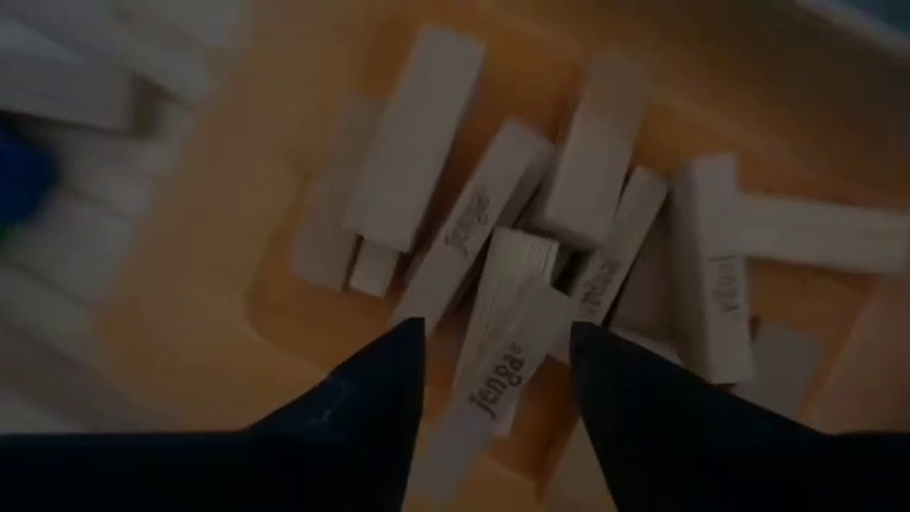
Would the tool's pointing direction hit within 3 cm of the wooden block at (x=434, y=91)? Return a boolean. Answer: False
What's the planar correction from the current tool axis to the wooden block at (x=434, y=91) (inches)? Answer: Left 0.7 in, up 2.1 in
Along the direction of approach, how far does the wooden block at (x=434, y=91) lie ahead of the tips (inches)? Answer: ~2.6 in
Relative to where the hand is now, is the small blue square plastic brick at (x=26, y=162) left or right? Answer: Left
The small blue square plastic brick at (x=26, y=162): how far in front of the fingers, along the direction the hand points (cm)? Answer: ~8.8 cm
